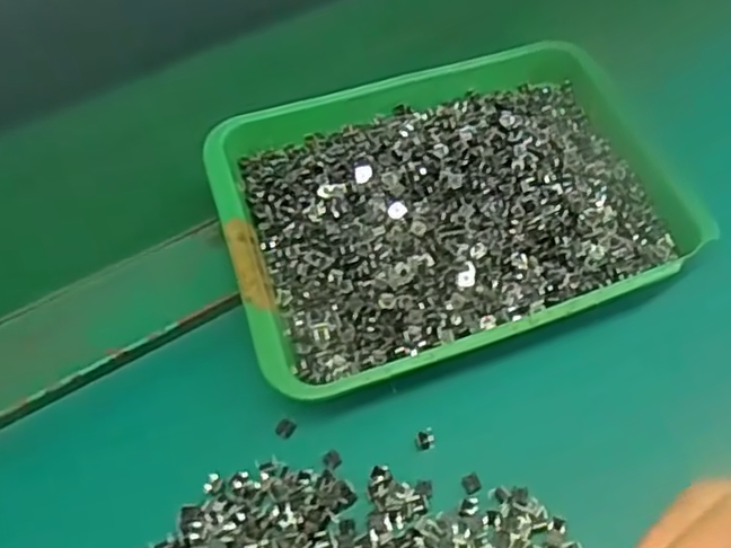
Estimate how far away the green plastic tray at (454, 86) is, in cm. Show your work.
Opposite edges: (252, 343), (715, 220)
True size ≈ 23.8 cm
Size in the image = √((715 - 252)² + (343 - 220)²) = 479 px
Focal length ≈ 760 px
Distance = focal length × true size / size in the image = 760 × 23.8 / 479 = 37.8 cm
